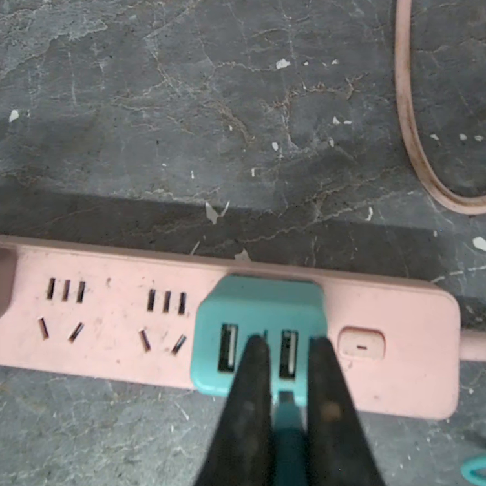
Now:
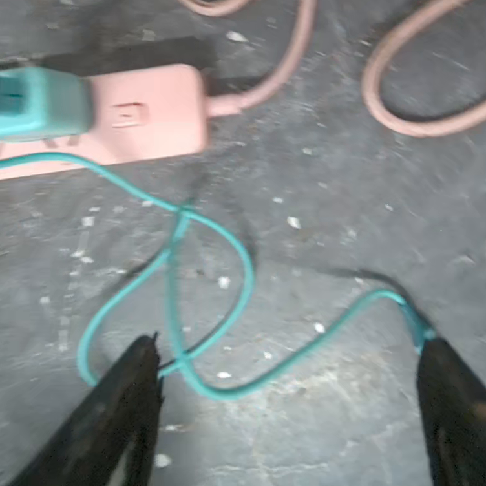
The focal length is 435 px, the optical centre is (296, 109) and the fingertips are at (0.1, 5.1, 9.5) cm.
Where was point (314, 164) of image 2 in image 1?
out of view
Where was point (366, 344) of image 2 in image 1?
out of view
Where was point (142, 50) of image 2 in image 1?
[361, 231]
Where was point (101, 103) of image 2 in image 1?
[332, 321]
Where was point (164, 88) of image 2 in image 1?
[414, 319]
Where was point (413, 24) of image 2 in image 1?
out of view
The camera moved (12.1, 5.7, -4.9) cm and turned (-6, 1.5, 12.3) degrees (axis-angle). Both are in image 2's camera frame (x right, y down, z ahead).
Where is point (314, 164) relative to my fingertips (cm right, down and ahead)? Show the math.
Match in image 1: out of view, so can't triangulate
Depth ≈ 24.7 cm
Right of the camera ≈ 1.0 cm
Down from the camera ≈ 2.9 cm
From the fingertips = (right, down, depth) - fingertips = (1.0, 2.9, 24.7) - (0.1, 5.1, 9.5) = (0.9, -2.2, 15.2) cm
Between the fingers? no
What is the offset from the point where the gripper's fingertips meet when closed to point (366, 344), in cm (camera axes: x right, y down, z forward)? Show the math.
Match in image 1: out of view, so can't triangulate
Depth ≈ 24.2 cm
Right of the camera ≈ 3.9 cm
Down from the camera ≈ 12.3 cm
From the fingertips = (right, down, depth) - fingertips = (3.9, 12.3, 24.2) - (0.1, 5.1, 9.5) = (3.8, 7.2, 14.7) cm
Between the fingers? no
